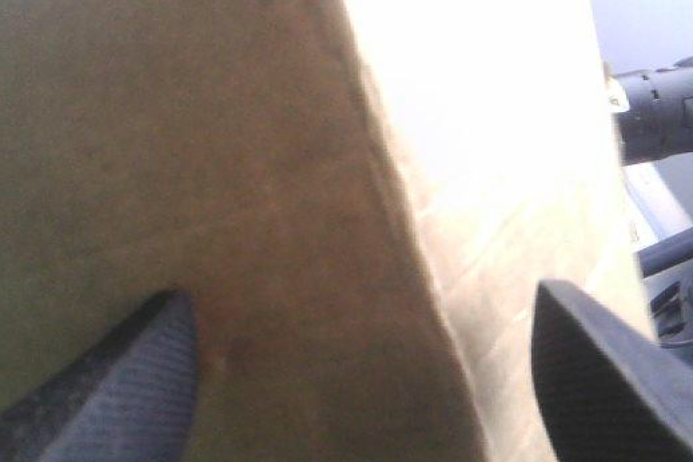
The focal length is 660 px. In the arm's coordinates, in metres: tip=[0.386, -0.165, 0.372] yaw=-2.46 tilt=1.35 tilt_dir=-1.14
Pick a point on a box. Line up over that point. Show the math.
Box: pixel (269, 178)
Where the gripper would land: (365, 331)
Offset right in the picture ≈ -0.031 m
Offset up in the picture ≈ 0.011 m
Picture right, in the arm's axes = (cos(yaw), sin(yaw)) = (cos(-2.46), sin(-2.46)) = (-0.777, -0.630)
Picture up, in the arm's axes = (-sin(yaw), cos(yaw)) = (0.630, -0.777)
Move = offset right · picture right + offset up · picture up = -0.031 · (-0.777, -0.630) + 0.011 · (0.630, -0.777) = (0.031, 0.011) m
Target = tip + move = (0.386, -0.165) + (0.031, 0.011) = (0.417, -0.154) m
Distance to move = √(0.031² + 0.011²) = 0.033 m
Lined up already (within 0.02 m)? 0.033 ≥ 0.02, so no
